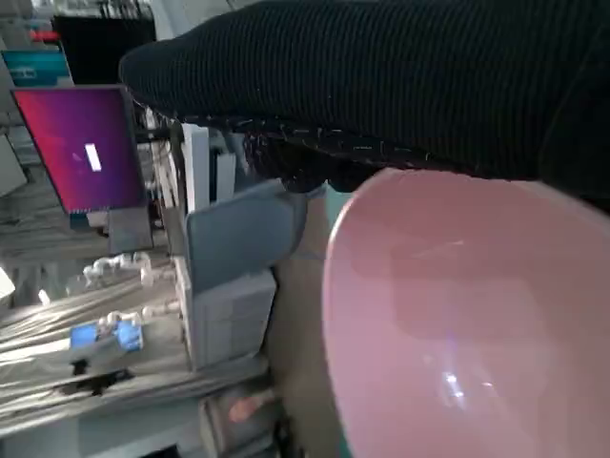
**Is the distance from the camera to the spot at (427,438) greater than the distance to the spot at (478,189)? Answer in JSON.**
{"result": true}

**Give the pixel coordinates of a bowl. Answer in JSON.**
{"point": [477, 315]}

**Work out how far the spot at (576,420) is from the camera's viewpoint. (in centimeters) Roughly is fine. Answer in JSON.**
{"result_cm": 18}

